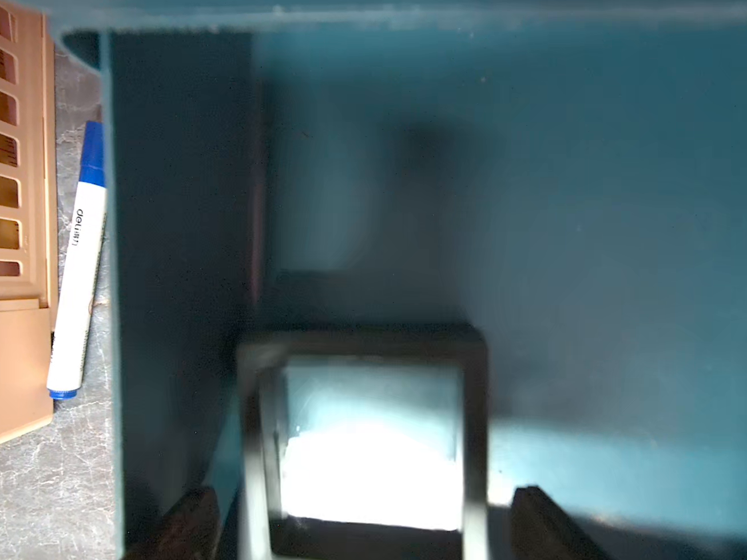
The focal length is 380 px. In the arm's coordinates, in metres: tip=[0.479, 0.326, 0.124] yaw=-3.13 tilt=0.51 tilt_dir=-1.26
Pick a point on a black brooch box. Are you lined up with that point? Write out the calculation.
Black brooch box: at (362, 468)
Going straight down, the gripper lands at: (375, 461)
Gap right in the image ~ -0.004 m
Gap up in the image ~ -0.002 m
Image right, in the arm's axes = (cos(yaw), sin(yaw)) = (cos(-3.13), sin(-3.13)) = (-1.000, -0.012)
Image up, in the arm's axes = (-sin(yaw), cos(yaw)) = (0.012, -1.000)
Move = gap right * image right + gap up * image up = -0.004 * (-1.000, -0.012) + (-0.002) * (0.012, -1.000) = (0.004, 0.002) m
Goal = tip + move = (0.479, 0.326) + (0.004, 0.002) = (0.483, 0.328) m
Length of the move = sqrt(0.004**2 + 0.002**2) = 0.004 m
Lined up (within 0.02 m)? 0.004 < 0.02, so yes
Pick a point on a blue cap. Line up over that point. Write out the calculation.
Blue cap: at (93, 155)
Going straight down, the gripper lands at: (375, 461)
Gap right in the image ~ -0.162 m
Gap up in the image ~ 0.122 m
Image right, in the arm's axes = (cos(yaw), sin(yaw)) = (cos(-3.13), sin(-3.13)) = (-1.000, -0.012)
Image up, in the arm's axes = (-sin(yaw), cos(yaw)) = (0.012, -1.000)
Move = gap right * image right + gap up * image up = -0.162 * (-1.000, -0.012) + 0.122 * (0.012, -1.000) = (0.163, -0.120) m
Goal = tip + move = (0.479, 0.326) + (0.163, -0.120) = (0.642, 0.206) m
Length of the move = sqrt(0.163**2 + (-0.120)**2) = 0.202 m
Lined up to begin with (within 0.02 m)? 0.202 >= 0.02, so no
